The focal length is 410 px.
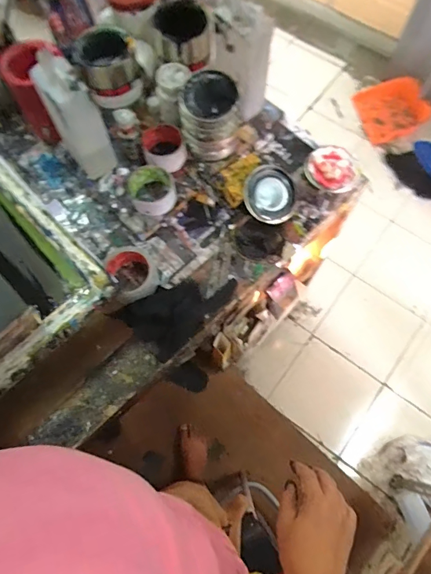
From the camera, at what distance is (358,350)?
1.577m

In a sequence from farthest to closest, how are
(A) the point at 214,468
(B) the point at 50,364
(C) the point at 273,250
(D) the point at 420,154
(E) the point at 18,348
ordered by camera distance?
(D) the point at 420,154 → (A) the point at 214,468 → (B) the point at 50,364 → (C) the point at 273,250 → (E) the point at 18,348

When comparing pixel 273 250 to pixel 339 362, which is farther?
pixel 339 362

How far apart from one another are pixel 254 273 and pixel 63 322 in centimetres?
34.1

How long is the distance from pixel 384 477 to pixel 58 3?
1.539 metres

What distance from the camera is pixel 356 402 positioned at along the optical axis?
1487 mm

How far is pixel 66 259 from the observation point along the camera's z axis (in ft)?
2.232

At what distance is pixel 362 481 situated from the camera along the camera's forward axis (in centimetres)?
137.6

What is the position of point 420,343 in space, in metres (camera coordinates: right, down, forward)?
(0.775, 0.214, 1.563)

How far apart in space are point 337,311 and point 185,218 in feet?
3.303

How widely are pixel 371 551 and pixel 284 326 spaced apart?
76.7cm

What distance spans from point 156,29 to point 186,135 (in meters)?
0.195

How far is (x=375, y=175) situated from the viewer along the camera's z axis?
6.126 ft

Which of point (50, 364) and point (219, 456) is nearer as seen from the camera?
point (50, 364)

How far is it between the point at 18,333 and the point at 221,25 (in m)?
0.602

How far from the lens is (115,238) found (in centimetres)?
77.8

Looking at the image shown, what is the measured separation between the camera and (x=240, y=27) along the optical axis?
0.692 m

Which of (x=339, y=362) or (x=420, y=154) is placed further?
(x=420, y=154)

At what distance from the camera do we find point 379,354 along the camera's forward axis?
5.155 ft

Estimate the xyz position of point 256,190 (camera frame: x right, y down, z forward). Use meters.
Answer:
(0.075, -0.177, 0.759)

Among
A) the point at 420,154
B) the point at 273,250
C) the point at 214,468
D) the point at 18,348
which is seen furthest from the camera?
the point at 420,154

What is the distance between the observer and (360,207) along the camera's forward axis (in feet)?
5.813

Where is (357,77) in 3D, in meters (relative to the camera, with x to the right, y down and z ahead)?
(0.769, -1.135, 2.233)
